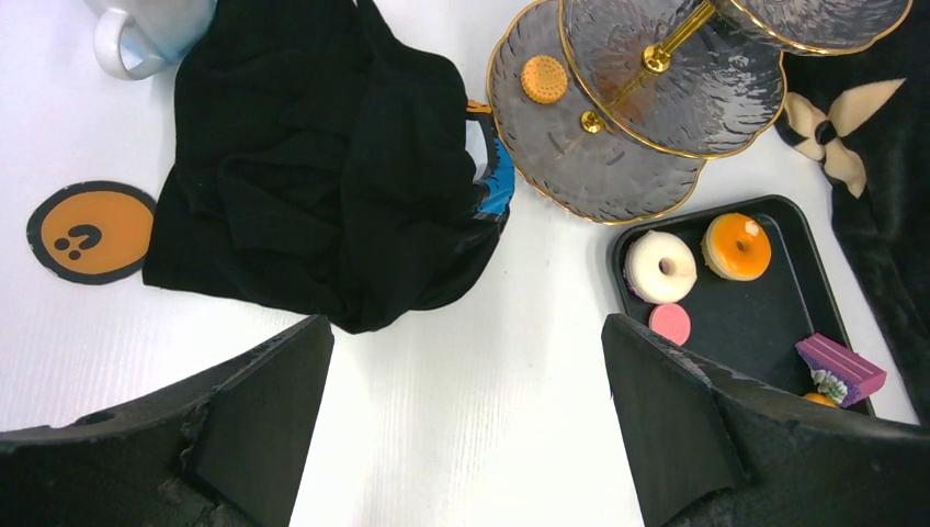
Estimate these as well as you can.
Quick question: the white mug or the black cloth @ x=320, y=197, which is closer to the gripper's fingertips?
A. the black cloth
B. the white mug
A
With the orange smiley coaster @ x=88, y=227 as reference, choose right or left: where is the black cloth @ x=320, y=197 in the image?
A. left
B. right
B
